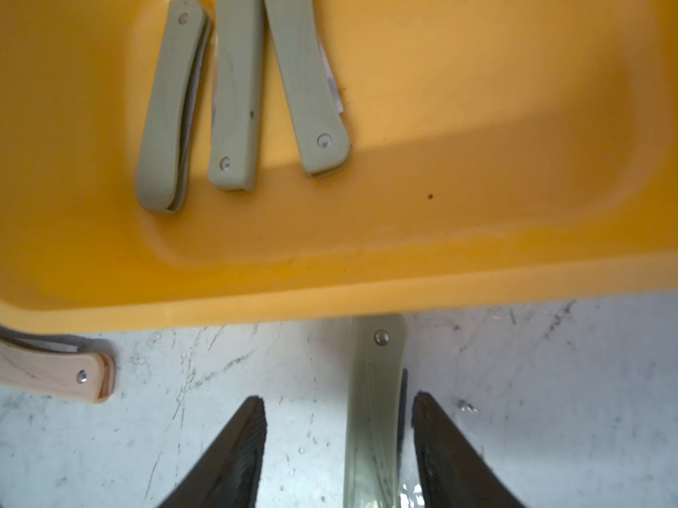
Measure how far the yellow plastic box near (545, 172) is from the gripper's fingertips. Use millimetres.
113
